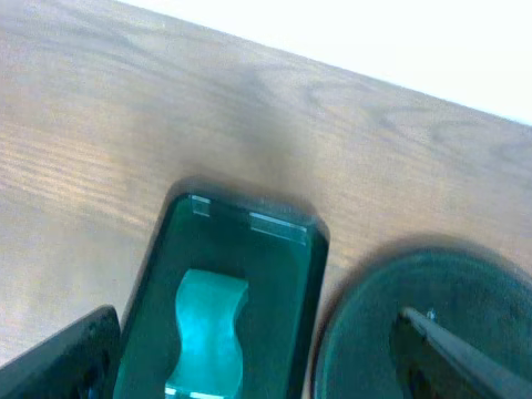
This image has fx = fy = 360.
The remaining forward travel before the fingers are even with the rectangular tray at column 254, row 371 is 7.3 inches.
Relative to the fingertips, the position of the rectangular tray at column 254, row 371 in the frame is lower.
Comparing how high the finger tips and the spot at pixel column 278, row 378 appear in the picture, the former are higher.
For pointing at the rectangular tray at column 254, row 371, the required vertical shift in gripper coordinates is down.
